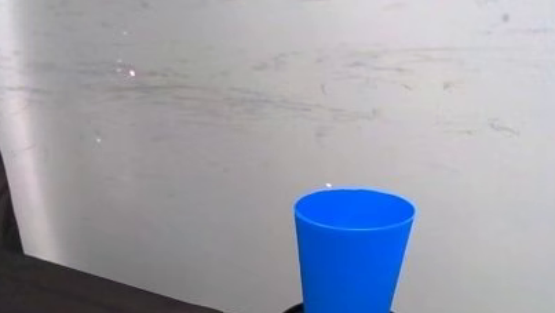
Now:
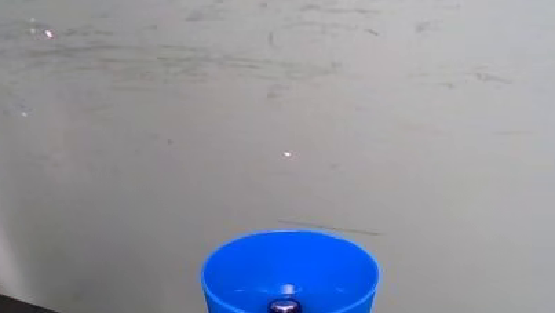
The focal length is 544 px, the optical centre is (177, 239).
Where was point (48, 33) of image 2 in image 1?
[132, 73]
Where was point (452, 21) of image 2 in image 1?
[472, 81]
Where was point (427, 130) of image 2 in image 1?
[449, 169]
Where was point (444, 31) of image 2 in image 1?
[465, 89]
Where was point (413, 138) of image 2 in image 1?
[437, 175]
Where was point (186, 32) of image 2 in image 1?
[252, 78]
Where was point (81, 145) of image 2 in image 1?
[147, 169]
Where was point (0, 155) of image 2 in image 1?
[70, 174]
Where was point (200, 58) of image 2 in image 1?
[261, 100]
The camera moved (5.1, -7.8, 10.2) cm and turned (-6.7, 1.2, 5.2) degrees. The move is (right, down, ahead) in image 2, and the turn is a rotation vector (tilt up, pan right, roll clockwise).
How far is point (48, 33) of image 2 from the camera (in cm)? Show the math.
In image 1: (132, 73)
Lens distortion: small
Corrected for the turn = (132, 73) rotated by (6.7, -1.2, -5.2) degrees = (100, 6)
Shift in x = 100 - 48 = 52 px
Pixels from centre = 100 - 177 = -77 px
Depth = (focal length * move right - pixels from centre * move ahead) / shift = (544 * 5.1 - (-77) * 10.2) / 52 = (2774.4 - (-785.4)) / 52 = 3559.8 / 52 = 68.5 cm
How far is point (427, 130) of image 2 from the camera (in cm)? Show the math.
In image 1: (449, 169)
Lens distortion: small
Corrected for the turn = (449, 169) rotated by (6.7, -1.2, -5.2) degrees = (431, 80)
Shift in y = 80 - 130 = -50 px
Pixels from centre = 80 - 239 = -159 px
Depth = (focal length * move down - pixels from centre * move ahead) / shift = (544 * (-7.8) - (-159) * 10.2) / (-50) = (-4243.2 - (-1621.8)) / (-50) = -2621.4 / (-50) = 52.4 cm
